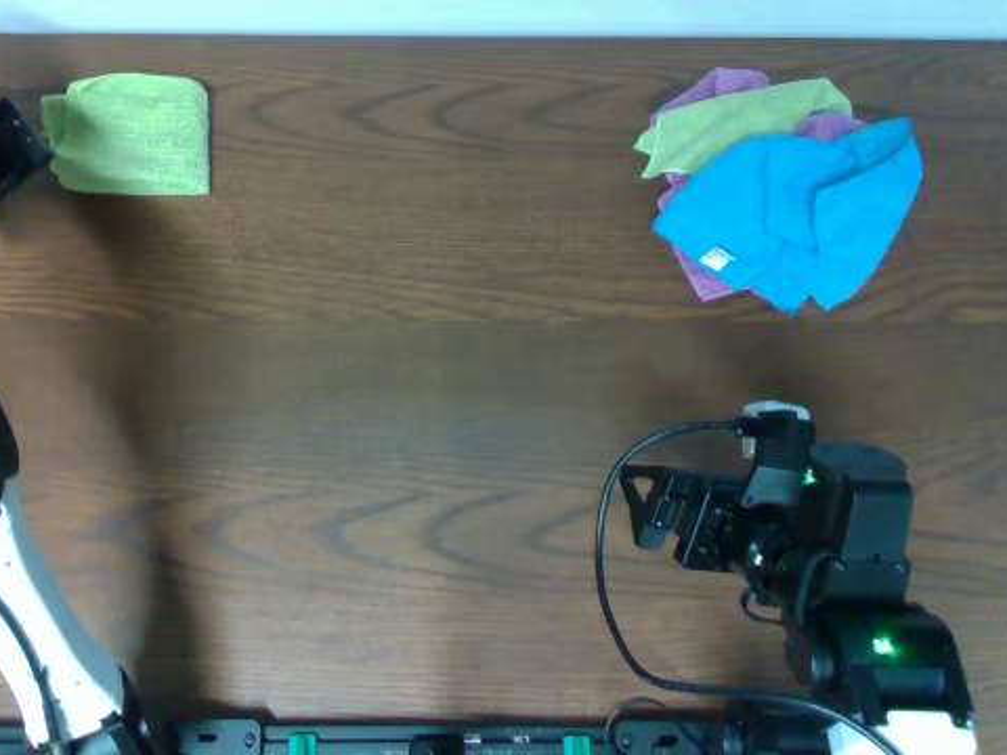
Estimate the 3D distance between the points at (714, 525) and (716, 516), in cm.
0.7
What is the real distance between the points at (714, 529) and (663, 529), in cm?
3.5
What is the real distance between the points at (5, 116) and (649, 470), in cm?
63.0
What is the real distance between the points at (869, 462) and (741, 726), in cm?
23.1
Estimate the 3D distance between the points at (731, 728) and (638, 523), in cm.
16.1
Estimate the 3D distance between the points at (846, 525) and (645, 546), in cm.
16.5
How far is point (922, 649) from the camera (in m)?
0.542
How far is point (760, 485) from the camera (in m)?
0.773
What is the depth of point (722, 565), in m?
0.708
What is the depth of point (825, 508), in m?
0.597
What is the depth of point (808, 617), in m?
0.578
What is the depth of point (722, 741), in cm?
69.9
